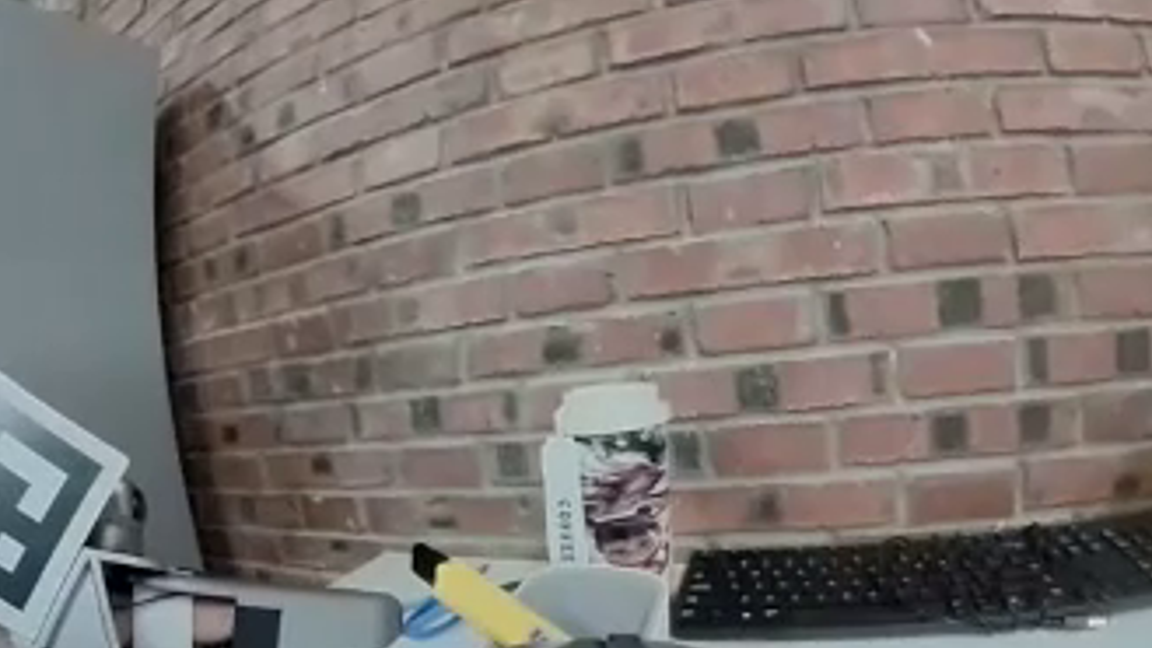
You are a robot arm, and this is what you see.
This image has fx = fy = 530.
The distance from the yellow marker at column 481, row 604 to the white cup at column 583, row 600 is 6.7 cm.
